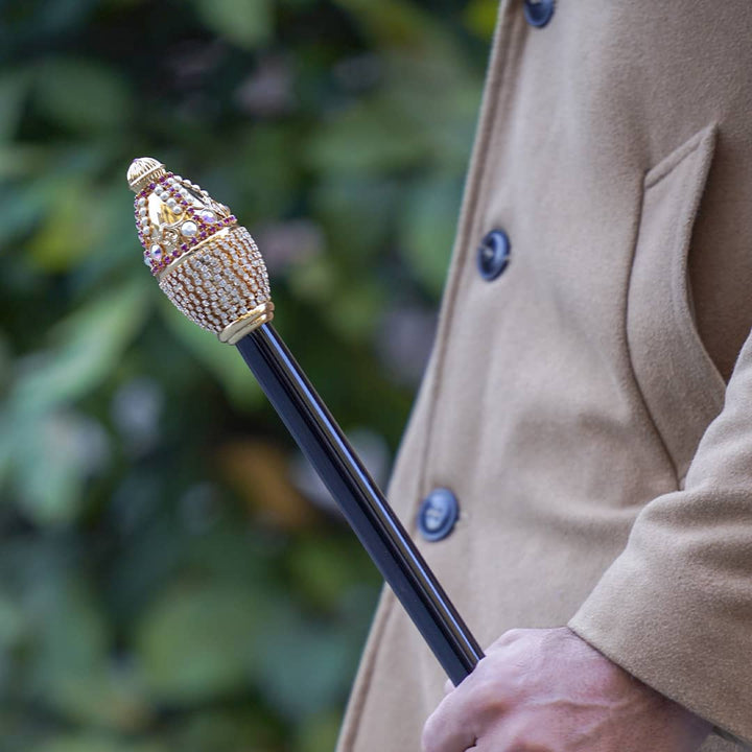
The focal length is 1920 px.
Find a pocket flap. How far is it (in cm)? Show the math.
Position in the image: (671, 306)
Edge pixels: (671, 156), (680, 478)
Size in the image = sqrt((680 - 671)^2 + (478 - 156)^2) = 322 px
Real size: about 17.6 cm
Depth = focal length * real size / size in the image = 1920 * 17.6 / 322 = 104.9 cm
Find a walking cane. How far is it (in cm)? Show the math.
Position in the image: (244, 320)
Edge pixels: (136, 161), (470, 671)
Size in the image = sqrt((470 - 136)^2 + (671 - 161)^2) = 610 px
Real size: about 32.2 cm
Depth = focal length * real size / size in the image = 1920 * 32.2 / 610 = 101.4 cm
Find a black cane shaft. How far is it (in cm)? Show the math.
Position in the image: (359, 502)
Edge pixels: (253, 333), (469, 672)
Size in the image = sqrt((469 - 253)^2 + (672 - 333)^2) = 402 px
Real size: about 21.3 cm
Depth = focal length * real size / size in the image = 1920 * 21.3 / 402 = 101.7 cm
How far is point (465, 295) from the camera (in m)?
1.23
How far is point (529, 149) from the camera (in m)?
1.18
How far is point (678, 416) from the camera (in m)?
1.06
